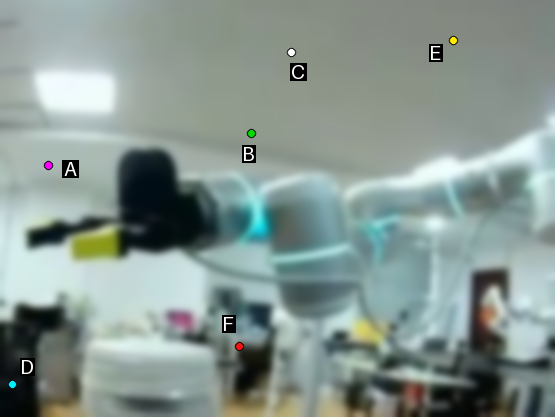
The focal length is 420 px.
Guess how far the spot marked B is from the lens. 3.61 m
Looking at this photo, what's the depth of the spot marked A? 3.80 m
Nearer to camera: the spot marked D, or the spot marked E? The spot marked D
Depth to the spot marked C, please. 2.48 m
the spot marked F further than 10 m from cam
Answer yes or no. No
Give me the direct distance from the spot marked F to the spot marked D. 3.20 m
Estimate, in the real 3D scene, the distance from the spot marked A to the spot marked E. 3.74 m
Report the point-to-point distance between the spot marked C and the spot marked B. 1.22 m
